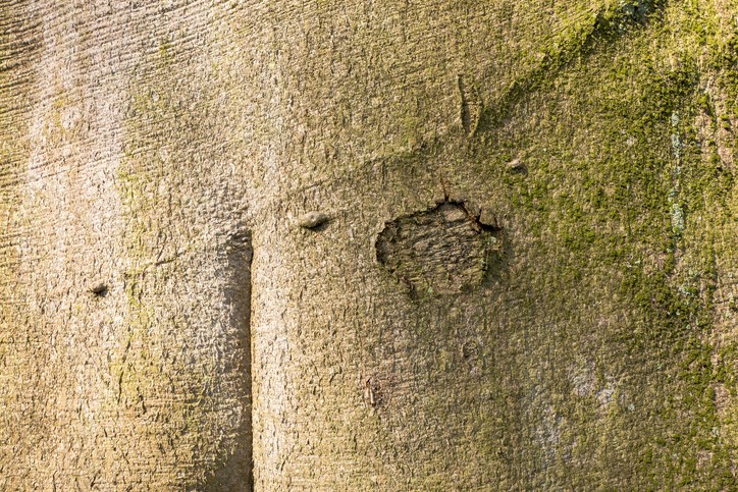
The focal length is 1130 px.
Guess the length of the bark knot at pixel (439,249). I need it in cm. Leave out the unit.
11.0

